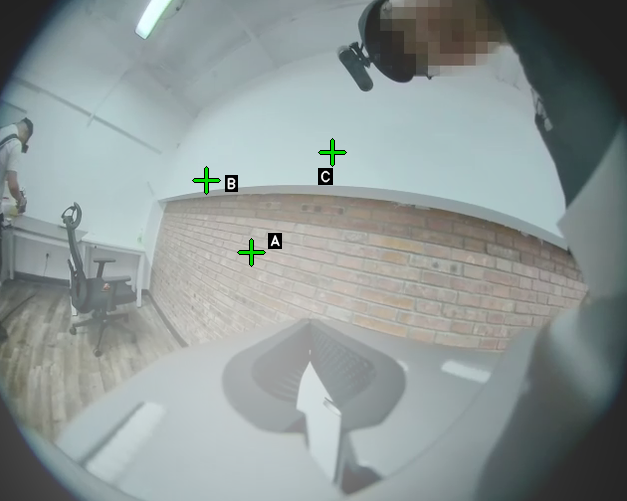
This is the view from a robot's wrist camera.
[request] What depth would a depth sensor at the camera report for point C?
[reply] 59.2 centimeters
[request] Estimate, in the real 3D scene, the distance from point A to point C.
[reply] 68.2 centimeters
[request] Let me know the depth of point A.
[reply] 83.9 centimeters
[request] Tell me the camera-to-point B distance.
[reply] 93.8 centimeters
